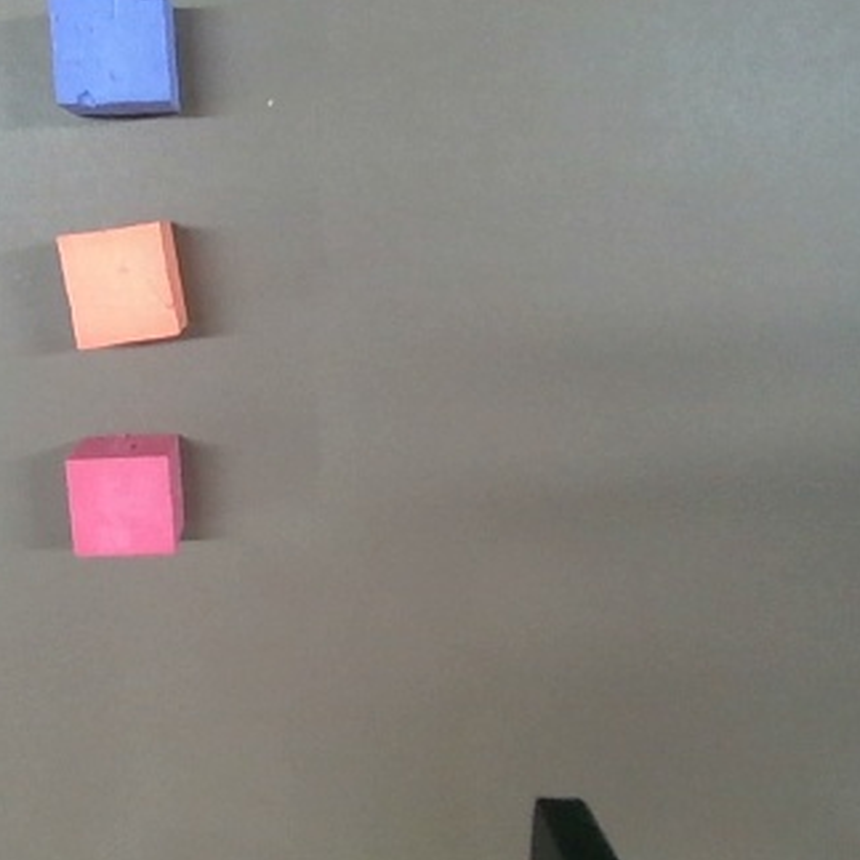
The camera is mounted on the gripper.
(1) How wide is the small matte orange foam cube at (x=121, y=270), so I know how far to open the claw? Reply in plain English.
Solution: Best guess: 6.2 cm.
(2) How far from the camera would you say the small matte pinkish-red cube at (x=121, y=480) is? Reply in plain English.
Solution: The camera is 59.6 cm from the small matte pinkish-red cube at (x=121, y=480).
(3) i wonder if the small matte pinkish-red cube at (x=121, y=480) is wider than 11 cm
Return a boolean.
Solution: false
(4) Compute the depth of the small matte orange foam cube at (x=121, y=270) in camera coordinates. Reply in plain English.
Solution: I'd estimate 56.6 cm.
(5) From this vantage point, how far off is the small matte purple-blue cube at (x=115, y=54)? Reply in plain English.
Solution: Looks like 54.0 cm.
